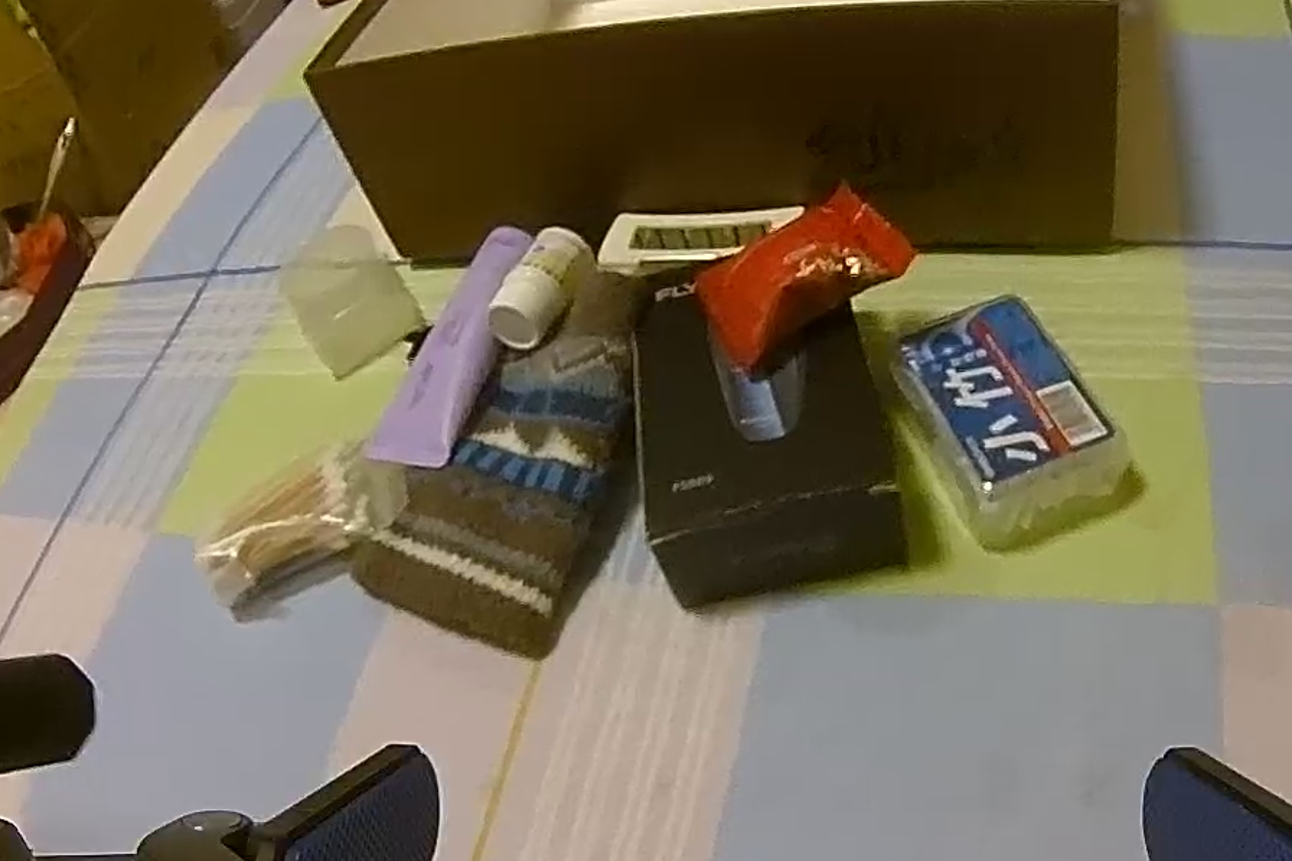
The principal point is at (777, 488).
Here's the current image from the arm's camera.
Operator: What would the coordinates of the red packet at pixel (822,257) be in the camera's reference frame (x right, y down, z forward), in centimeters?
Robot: (1.0, -7.9, 35.0)
